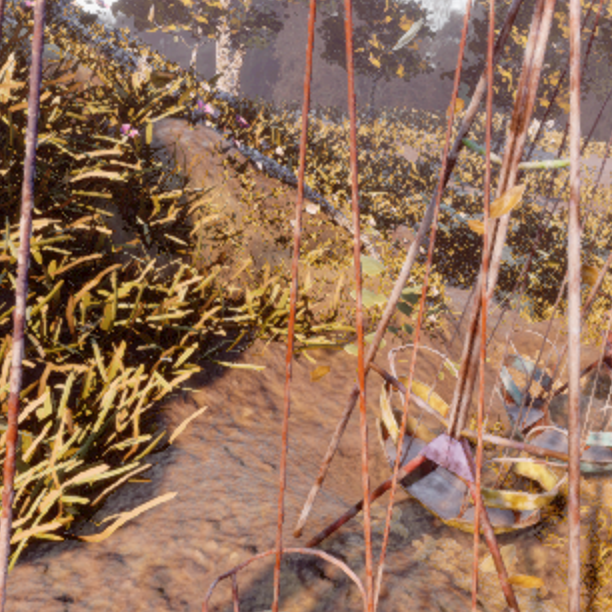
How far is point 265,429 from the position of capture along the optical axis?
31.2ft

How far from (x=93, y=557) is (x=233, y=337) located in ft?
14.3

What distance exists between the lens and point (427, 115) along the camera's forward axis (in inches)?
2474

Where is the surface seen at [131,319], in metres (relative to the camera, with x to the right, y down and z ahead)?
(-2.10, 0.09, 8.78)

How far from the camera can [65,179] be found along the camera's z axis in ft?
30.7

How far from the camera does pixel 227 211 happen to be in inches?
483

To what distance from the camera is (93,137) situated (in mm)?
10407

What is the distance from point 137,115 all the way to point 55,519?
803 cm

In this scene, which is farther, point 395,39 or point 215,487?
point 395,39

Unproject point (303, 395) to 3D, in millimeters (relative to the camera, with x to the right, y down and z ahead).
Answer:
(48, 1319, 10425)

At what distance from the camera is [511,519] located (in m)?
7.28

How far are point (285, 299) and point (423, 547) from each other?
455 centimetres

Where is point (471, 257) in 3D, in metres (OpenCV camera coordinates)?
(5.58, -1.67, 20.81)

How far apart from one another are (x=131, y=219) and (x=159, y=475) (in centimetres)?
455

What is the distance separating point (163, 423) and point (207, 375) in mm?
1096

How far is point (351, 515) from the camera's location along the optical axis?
638 cm

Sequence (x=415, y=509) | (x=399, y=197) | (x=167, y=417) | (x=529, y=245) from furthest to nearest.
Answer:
1. (x=399, y=197)
2. (x=529, y=245)
3. (x=167, y=417)
4. (x=415, y=509)

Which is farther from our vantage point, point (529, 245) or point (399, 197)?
point (399, 197)

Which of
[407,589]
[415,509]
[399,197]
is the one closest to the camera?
[407,589]

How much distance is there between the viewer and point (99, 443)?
7409 millimetres

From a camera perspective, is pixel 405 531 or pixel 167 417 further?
pixel 167 417

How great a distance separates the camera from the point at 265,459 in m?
8.66

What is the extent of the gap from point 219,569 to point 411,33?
521cm
